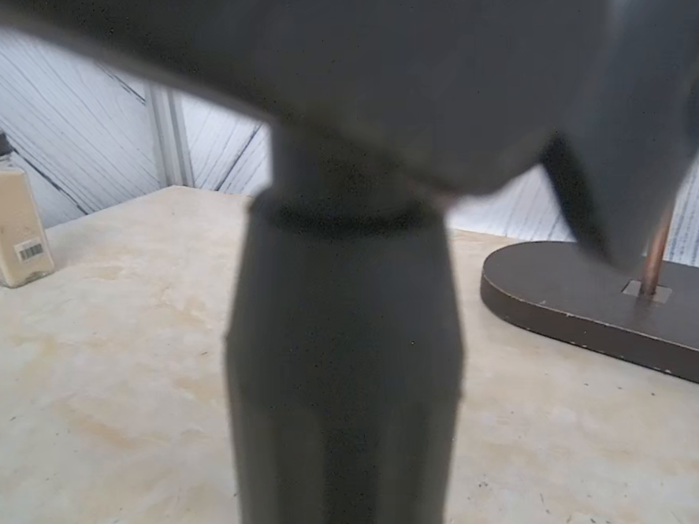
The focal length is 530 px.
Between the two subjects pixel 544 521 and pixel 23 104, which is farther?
pixel 23 104

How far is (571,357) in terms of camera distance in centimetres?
31.3

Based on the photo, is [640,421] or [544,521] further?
[640,421]

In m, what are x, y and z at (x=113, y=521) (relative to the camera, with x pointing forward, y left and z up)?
(0.210, 0.098, -0.101)

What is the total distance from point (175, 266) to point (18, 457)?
0.735 feet

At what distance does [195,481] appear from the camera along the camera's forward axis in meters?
0.229

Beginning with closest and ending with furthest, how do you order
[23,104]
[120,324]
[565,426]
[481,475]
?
[481,475], [565,426], [120,324], [23,104]

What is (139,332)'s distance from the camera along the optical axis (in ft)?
1.156

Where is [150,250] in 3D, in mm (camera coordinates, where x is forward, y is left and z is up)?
(490, 183, 6)

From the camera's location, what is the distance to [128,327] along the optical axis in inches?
14.12

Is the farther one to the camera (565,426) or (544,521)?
(565,426)

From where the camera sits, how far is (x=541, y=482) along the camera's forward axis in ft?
0.737

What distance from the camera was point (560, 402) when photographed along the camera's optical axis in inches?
10.84

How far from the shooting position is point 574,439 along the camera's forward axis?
25.0 cm

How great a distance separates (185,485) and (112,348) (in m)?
0.138

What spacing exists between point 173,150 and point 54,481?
51.4 centimetres

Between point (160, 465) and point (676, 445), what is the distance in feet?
0.800

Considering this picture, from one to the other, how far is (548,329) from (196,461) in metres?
0.222

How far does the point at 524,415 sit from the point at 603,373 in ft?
0.217

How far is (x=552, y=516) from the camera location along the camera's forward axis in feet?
0.682

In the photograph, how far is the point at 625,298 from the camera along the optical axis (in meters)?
0.339

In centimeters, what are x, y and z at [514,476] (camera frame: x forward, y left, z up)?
(22.8, -7.4, -9.0)

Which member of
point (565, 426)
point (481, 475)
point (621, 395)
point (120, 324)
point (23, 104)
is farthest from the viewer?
point (23, 104)
